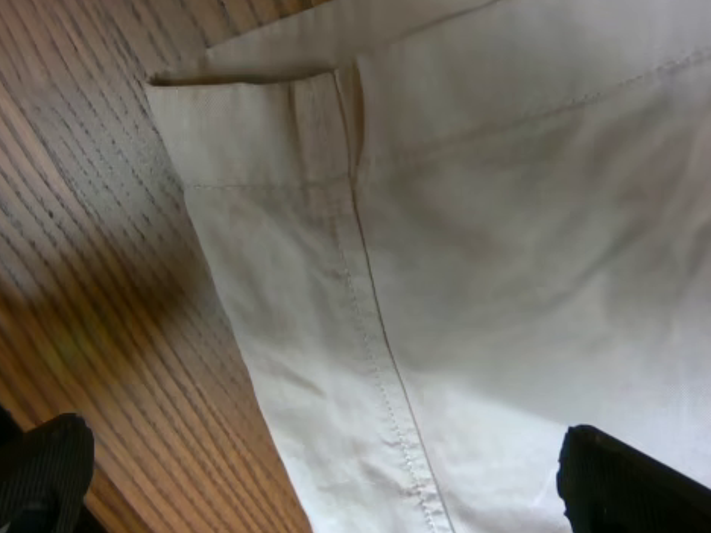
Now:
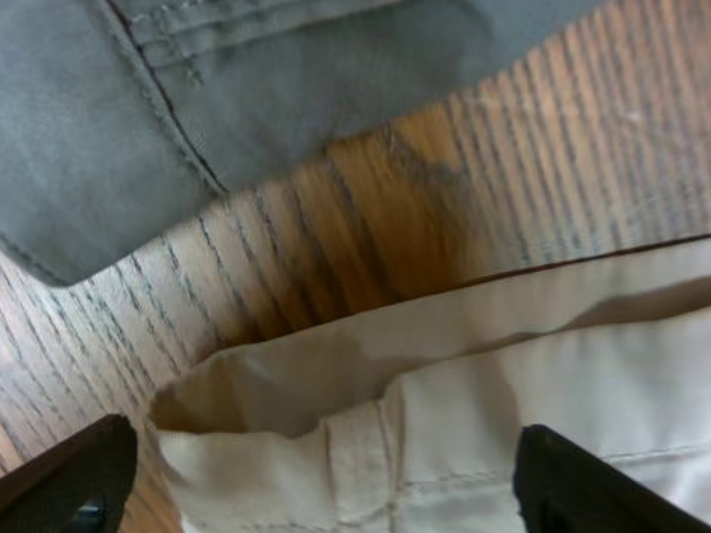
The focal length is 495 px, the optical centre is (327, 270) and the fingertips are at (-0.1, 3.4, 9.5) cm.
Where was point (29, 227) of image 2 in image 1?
out of view
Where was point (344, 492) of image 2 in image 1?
[308, 150]
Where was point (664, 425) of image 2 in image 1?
[574, 75]
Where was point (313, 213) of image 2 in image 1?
out of view
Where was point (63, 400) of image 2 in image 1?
[86, 115]
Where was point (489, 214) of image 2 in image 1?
out of view
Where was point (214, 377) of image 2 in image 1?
[201, 65]
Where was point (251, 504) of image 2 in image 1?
[234, 161]
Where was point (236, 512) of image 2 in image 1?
[222, 169]
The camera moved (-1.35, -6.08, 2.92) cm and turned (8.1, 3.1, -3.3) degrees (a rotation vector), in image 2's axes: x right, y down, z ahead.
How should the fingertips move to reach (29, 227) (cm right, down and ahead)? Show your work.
Match in image 1: out of view, so can't triangulate
Depth ≈ 7.8 cm
Right of the camera = (x - centre x) · depth / focal length = (29 - 327) · 7.8 / 495 = -4.7 cm
Down from the camera = (y - centre y) · depth / focal length = (227 - 270) · 7.8 / 495 = -0.7 cm
Offset = (right, down, depth) - fingertips = (-4.7, -0.7, 7.8) - (-0.1, 3.4, 9.5) = (-4.6, -4.1, -1.7) cm
Between the fingers? no
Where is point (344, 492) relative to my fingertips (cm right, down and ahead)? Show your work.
Match in image 1: (308, 150)
Lens distortion: small
With the camera's turn undone = (308, 150) rotated by (-8.1, -3.1, 3.3) degrees = (287, 220)
Parallax in y = 220 - 492 = -272 px
Pixels from centre = 220 - 270 = -50 px
Depth = (focal length · move down - pixels from centre · move ahead) / parallax = (495 · (-6.08) - (-50) · 2.92) / (-272) = (-3009.6 - (-146)) / (-272) = -2863.6 / (-272) = 10.5 cm
Right of the camera = (x - centre x) · depth / focal length = (344 - 327) · 10.5 / 495 = 0.4 cm
Down from the camera = (y - centre y) · depth / focal length = (492 - 270) · 10.5 / 495 = 4.7 cm
Offset = (right, down, depth) - fingertips = (0.4, 4.7, 10.5) - (-0.1, 3.4, 9.5) = (0.5, 1.3, 1.0) cm
Between the fingers? maybe
